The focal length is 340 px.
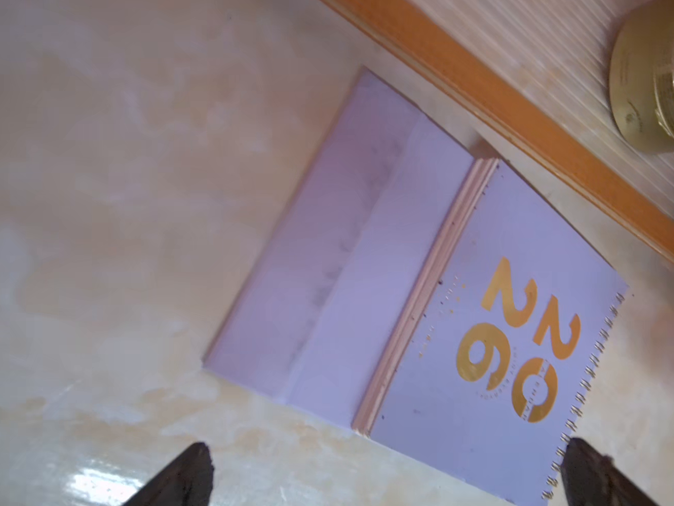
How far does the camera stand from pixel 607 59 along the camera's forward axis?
0.712 ft

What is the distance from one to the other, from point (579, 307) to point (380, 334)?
13.1 cm

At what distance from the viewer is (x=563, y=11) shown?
208mm

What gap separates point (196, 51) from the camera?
6.19 inches

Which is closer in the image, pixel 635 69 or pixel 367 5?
pixel 367 5

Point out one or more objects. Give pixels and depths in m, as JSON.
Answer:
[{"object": "lilac calendar", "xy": [470, 333], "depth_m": 0.175}]

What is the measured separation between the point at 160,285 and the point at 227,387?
49 mm

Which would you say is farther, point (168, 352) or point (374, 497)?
point (374, 497)

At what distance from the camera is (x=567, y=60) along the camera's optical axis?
209 millimetres

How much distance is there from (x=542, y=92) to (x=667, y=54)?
0.066 metres

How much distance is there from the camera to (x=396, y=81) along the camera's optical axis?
18.2cm

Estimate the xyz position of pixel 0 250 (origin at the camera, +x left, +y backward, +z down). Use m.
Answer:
(0.120, -0.142, -0.001)

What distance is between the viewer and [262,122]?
164 mm

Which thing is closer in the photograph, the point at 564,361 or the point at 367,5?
the point at 367,5

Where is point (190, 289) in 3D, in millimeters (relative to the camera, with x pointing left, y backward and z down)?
(61, -155, 15)

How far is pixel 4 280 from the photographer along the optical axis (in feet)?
0.467

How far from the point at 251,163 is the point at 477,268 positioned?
122 mm

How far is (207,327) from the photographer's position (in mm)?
157
